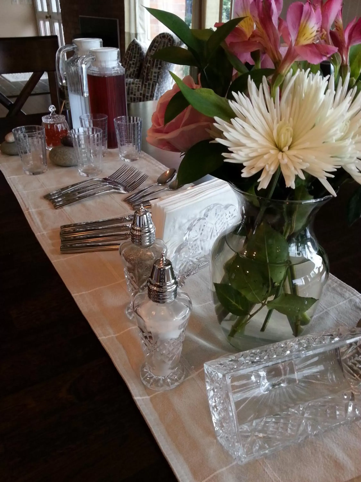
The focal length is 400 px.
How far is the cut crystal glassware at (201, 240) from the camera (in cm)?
56.8
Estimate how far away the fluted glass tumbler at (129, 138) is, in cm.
94.7
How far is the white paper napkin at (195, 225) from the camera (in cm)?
56.2
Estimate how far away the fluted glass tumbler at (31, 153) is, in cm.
87.3
